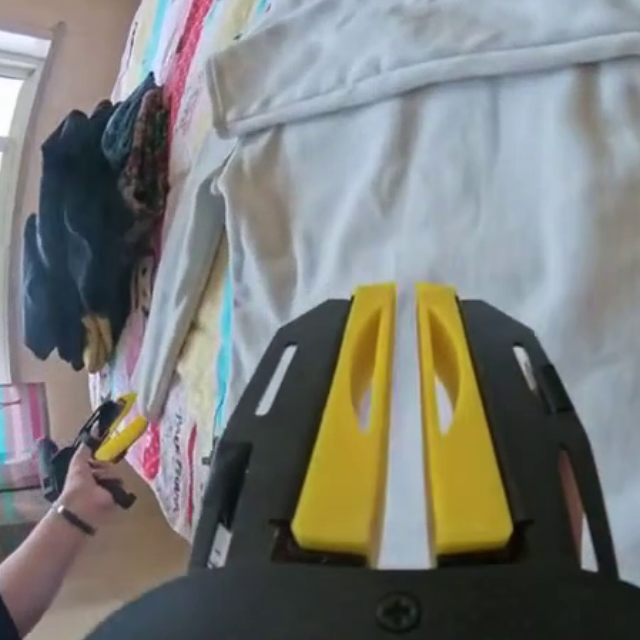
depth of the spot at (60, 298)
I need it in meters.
0.76 m.
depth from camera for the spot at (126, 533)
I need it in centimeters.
156 cm.
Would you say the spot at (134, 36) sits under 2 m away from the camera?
Yes.
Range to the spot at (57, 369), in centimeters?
153 cm.
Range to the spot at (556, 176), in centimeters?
18 cm.
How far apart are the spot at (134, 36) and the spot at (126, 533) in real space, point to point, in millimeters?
1896 mm.
